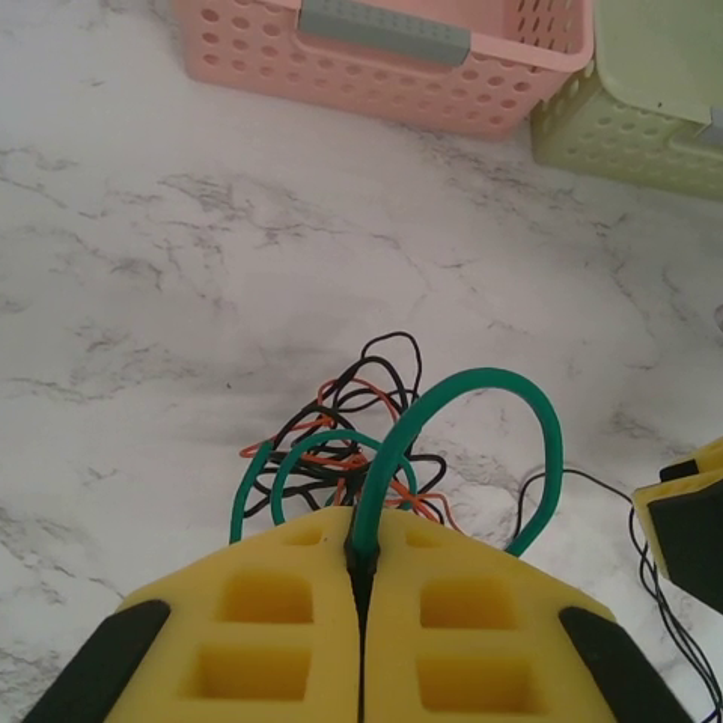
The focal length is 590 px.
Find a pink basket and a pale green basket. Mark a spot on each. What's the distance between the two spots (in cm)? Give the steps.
Pink basket: pixel (463, 67), depth ≈ 29.6 cm
Pale green basket: pixel (701, 124), depth ≈ 29.8 cm
Difference across the image ≈ 12.6 cm
Depth difference = 29.8 - 29.6 = 0.2 cm
Total distance = √(difference across the image² + depth difference²) = √(12.6² + 0.2²) = 12.6 cm
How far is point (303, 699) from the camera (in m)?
0.052
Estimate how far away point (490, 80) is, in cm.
30.5
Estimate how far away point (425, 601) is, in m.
0.071
